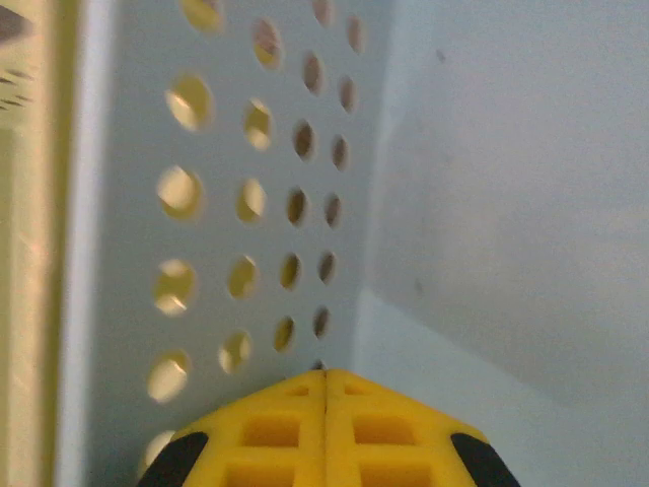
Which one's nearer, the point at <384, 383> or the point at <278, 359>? point at <278, 359>
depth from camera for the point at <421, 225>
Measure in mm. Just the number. 112
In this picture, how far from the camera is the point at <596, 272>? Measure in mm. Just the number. 93
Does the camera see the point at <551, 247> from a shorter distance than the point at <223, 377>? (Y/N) N.
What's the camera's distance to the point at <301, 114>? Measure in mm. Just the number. 82
